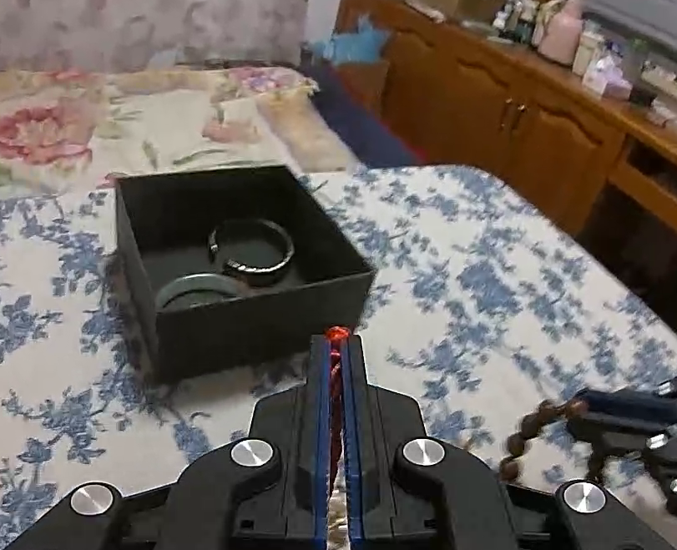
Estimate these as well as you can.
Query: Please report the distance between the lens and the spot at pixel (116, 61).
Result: 1.85 metres
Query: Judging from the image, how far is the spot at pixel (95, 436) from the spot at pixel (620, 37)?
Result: 2.01 metres
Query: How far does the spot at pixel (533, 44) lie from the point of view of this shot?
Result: 1.69 metres
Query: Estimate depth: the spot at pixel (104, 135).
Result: 1.01 metres
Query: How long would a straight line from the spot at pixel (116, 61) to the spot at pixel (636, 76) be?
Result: 2.00 metres
